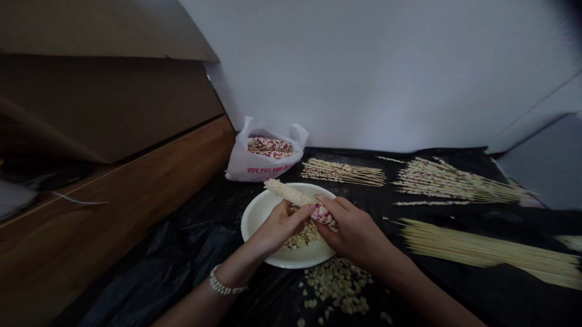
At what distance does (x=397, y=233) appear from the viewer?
0.30 m

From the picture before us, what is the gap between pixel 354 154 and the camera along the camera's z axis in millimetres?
562

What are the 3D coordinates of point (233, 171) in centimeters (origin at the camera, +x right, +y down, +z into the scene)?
(-17.6, 2.3, 39.9)

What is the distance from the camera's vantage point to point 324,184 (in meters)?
0.44

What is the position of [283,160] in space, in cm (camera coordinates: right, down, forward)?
(-3.2, -1.7, 37.3)

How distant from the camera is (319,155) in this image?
1.830 ft

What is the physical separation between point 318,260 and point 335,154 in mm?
441

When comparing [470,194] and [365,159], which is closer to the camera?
[470,194]

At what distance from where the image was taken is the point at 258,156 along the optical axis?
1.115 ft

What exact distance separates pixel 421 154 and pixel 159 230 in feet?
2.73

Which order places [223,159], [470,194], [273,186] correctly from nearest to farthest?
[273,186] → [470,194] → [223,159]

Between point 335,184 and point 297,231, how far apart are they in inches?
9.69

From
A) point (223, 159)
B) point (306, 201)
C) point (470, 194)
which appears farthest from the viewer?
point (223, 159)

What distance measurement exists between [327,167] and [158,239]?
462 millimetres

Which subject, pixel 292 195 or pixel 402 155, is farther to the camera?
pixel 402 155

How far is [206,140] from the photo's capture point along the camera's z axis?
456 millimetres

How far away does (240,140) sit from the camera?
0.33m

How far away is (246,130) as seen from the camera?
12.72 inches

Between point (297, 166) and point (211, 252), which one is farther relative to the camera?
point (297, 166)

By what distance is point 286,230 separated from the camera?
0.21 meters

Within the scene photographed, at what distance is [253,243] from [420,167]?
1.796 ft

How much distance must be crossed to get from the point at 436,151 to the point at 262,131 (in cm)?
62.9

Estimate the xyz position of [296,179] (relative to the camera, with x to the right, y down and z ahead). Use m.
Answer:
(0.002, 0.062, 0.462)
